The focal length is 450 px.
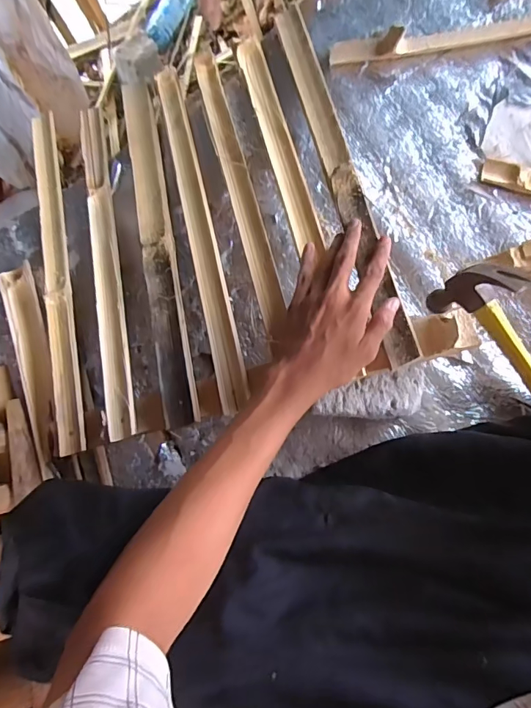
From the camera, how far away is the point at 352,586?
16.30 inches

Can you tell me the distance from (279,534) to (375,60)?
0.601 metres

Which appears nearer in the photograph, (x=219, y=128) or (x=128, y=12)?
(x=219, y=128)

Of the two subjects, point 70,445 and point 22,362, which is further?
point 22,362

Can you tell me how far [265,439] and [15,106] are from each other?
3.261ft

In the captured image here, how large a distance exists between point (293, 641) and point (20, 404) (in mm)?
458

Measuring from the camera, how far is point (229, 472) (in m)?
0.404

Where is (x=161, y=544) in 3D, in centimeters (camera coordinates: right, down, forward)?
(-8.4, 15.4, 36.7)

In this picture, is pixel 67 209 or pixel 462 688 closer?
pixel 462 688

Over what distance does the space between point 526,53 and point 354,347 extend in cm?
45.7

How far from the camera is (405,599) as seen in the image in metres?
0.408

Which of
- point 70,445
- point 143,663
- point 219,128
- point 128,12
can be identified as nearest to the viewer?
point 143,663

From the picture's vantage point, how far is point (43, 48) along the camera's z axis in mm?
956

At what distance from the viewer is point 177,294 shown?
1.872 feet

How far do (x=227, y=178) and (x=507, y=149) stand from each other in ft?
1.166

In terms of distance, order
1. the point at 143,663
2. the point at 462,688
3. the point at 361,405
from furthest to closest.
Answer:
1. the point at 361,405
2. the point at 462,688
3. the point at 143,663

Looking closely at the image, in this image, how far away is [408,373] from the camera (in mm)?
500

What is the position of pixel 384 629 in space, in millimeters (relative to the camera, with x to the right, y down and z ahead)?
(104, 241, 397)

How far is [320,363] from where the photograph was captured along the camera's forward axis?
0.455 m

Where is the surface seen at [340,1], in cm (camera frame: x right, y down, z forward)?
(10.2, -47.9, 61.7)

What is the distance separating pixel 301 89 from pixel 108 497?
1.791ft

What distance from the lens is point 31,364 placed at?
0.618m

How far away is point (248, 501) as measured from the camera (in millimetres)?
426
